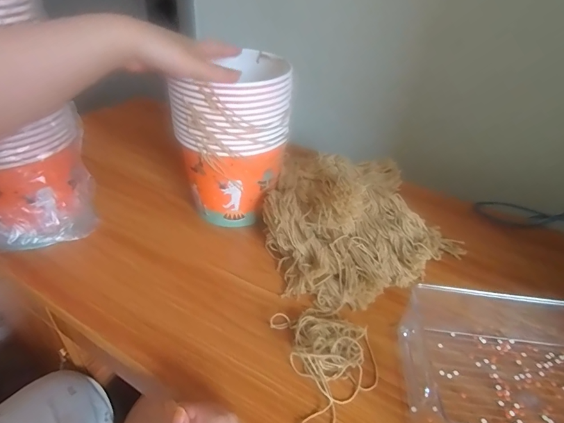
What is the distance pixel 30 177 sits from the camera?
1.468 feet

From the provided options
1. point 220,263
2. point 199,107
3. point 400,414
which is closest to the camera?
point 400,414

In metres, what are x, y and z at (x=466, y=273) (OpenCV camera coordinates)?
(0.264, 0.090, 0.520)

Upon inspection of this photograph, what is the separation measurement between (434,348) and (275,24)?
0.944m

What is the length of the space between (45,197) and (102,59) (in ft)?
0.674

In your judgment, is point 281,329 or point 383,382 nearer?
point 383,382

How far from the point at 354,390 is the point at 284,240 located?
20.8cm

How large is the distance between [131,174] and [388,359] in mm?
545

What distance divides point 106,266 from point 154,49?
277 mm

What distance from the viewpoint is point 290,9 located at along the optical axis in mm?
1009

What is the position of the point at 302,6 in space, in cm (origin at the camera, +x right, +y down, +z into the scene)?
(5.3, -53.5, 99.3)

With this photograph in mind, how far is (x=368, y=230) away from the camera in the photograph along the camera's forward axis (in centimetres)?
50.0

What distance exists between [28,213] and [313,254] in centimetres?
36.7

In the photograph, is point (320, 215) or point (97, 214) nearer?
point (320, 215)

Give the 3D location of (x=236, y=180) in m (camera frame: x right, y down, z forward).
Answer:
(-0.063, -0.043, 0.518)

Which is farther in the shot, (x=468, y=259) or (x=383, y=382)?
(x=468, y=259)

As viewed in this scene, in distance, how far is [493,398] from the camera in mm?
366

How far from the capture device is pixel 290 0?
3.283ft

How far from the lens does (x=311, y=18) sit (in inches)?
39.06

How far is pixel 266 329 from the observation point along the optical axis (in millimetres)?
423

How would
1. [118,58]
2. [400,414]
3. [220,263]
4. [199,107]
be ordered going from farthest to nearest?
[220,263]
[199,107]
[118,58]
[400,414]

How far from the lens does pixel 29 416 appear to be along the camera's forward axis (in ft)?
1.716

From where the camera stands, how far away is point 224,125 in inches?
18.30
